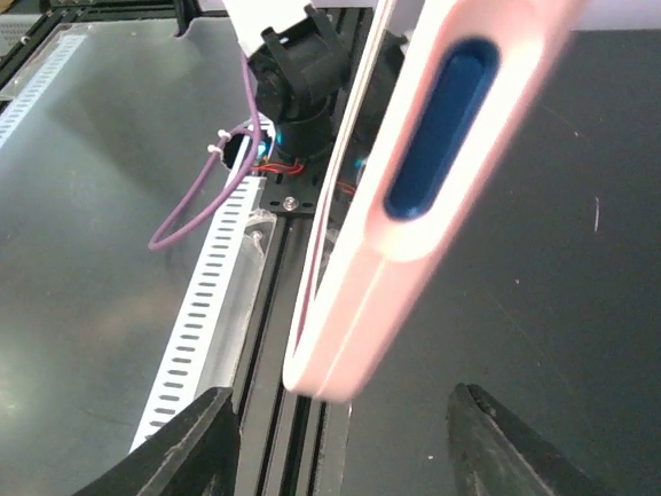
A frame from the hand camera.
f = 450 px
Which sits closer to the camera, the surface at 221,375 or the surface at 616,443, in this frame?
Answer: the surface at 616,443
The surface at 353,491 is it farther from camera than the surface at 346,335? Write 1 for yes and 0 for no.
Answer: 1
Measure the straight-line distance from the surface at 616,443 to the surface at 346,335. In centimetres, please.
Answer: ~35.6 centimeters
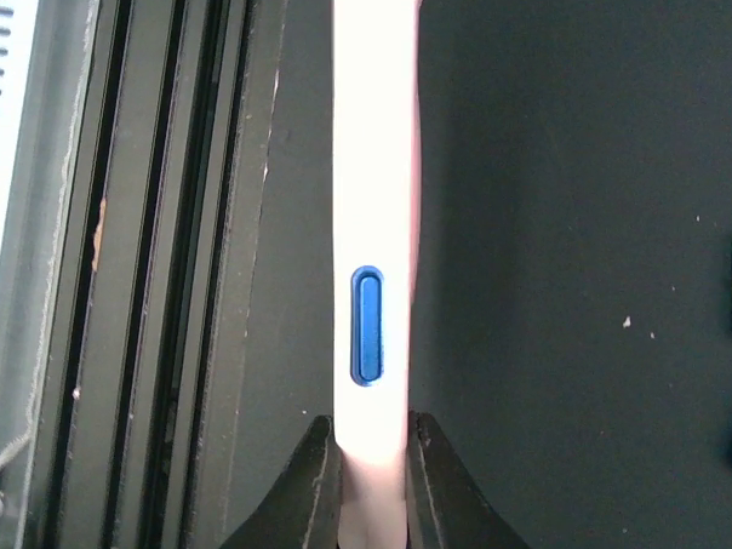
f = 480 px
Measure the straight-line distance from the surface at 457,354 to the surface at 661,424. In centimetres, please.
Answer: ~13.3 centimeters
